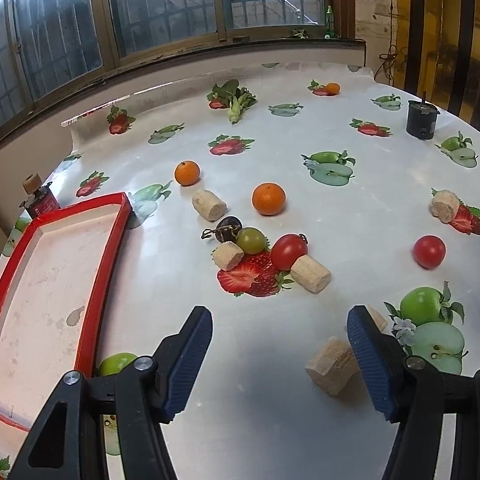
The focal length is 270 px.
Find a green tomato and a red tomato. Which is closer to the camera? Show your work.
Green tomato: at (250, 241), depth ≈ 24.4 cm
Red tomato: at (429, 248), depth ≈ 21.8 cm
Depths: 21.8 < 24.4
Closer to the camera: red tomato
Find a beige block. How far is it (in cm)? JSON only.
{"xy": [334, 365], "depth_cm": 15.5}
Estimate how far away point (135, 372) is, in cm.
6.7
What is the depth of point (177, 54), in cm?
102.7
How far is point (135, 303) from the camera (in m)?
0.222
